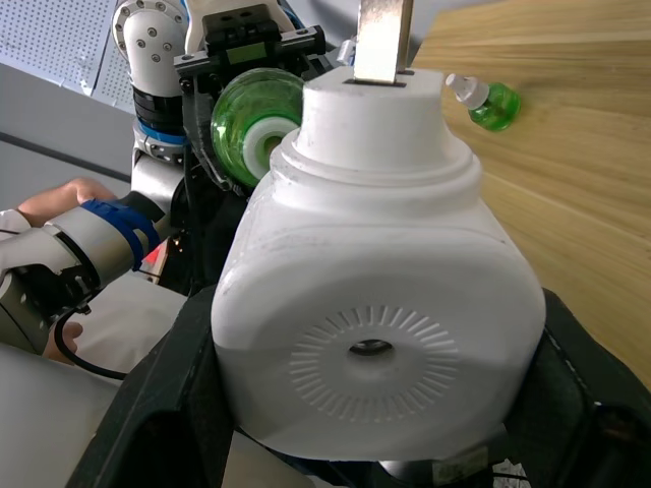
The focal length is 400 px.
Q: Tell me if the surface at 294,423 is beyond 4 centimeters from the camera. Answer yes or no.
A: yes
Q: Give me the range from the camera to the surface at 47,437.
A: 21.5 centimeters.
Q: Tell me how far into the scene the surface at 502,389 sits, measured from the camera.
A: 7.2 centimeters from the camera.
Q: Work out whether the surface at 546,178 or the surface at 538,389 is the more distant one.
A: The more distant is the surface at 546,178.
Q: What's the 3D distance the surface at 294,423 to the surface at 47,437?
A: Roughly 21.2 centimeters in a straight line.
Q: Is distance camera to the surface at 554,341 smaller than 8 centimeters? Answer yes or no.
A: yes
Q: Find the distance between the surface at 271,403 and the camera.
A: Depth: 7.4 centimeters.
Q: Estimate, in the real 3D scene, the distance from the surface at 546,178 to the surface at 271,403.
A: Close to 35.6 centimeters.
